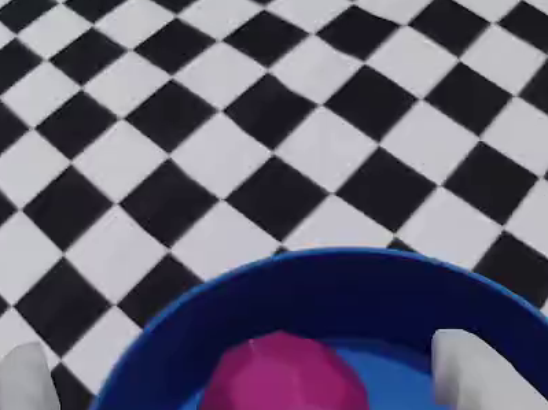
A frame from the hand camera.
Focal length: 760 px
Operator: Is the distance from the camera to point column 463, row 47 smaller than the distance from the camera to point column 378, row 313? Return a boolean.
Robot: False
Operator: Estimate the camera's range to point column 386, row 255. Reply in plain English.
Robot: About 0.140m.
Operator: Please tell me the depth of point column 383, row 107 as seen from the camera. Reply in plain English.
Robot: That's 0.209m.
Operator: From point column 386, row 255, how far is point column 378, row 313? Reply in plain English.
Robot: Just about 0.023m.
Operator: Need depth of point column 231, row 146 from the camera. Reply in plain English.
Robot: It's about 0.204m away.
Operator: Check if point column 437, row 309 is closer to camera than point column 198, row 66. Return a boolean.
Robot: True
